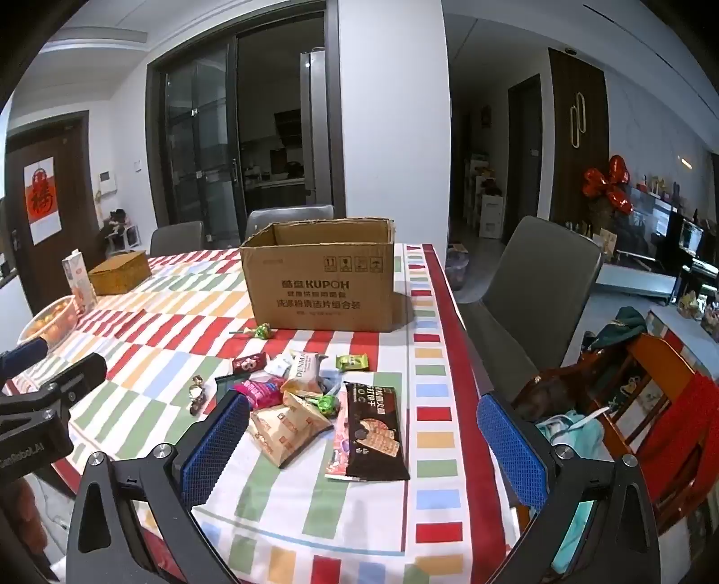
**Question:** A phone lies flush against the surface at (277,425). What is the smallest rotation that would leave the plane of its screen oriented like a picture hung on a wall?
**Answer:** 60°

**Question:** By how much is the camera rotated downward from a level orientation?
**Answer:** 27°

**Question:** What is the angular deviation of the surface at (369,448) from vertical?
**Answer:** 73°

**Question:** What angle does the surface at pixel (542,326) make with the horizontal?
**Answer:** 83°

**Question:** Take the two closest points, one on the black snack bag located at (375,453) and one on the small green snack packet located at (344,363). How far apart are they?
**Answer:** 5 cm

